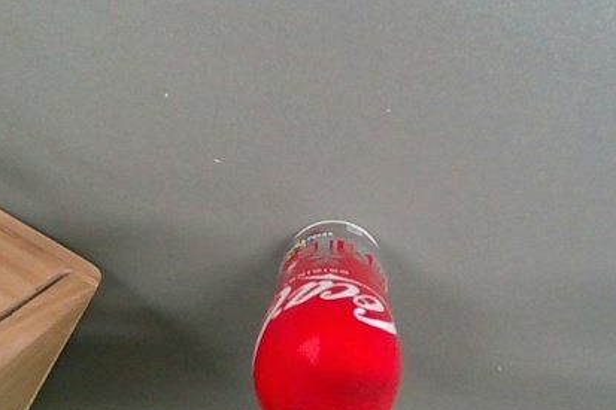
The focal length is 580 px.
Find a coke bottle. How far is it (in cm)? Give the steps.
Pixel: (325, 366)
Endpoints: (258, 401), (394, 401)
Span in pixels = 394 - 258 = 136 px
True span ≈ 4.3 cm
Depth = focal length × true span / span in pixels = 580 × 4.3 / 136 = 18.3 cm
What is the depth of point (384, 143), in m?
0.283
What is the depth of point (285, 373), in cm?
17.6
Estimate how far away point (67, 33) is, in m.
0.265
